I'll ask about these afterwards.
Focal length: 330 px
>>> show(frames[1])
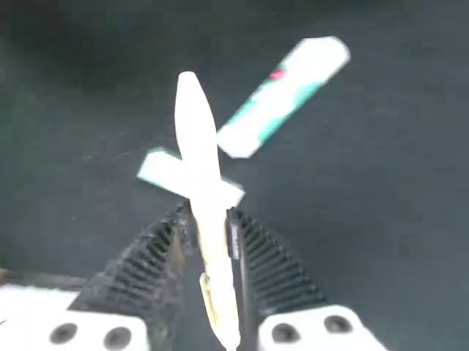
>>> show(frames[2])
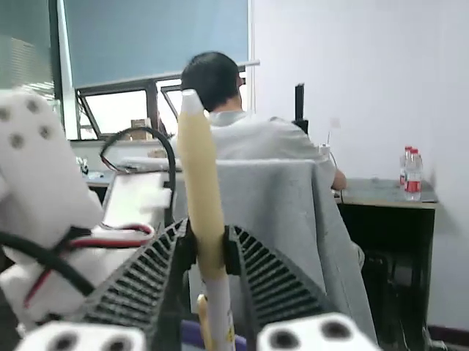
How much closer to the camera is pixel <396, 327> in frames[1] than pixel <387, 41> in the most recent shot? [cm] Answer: 114.7
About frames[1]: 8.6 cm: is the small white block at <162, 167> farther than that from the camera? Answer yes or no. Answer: yes
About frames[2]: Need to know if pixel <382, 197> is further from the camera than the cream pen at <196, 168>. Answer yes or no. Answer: yes
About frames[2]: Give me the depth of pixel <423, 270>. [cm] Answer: 126.1
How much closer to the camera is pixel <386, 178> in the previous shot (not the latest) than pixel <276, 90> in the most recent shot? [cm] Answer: 140.9
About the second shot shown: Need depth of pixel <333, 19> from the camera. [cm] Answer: 152.5
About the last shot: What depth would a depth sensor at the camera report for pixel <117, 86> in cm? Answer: 197.7
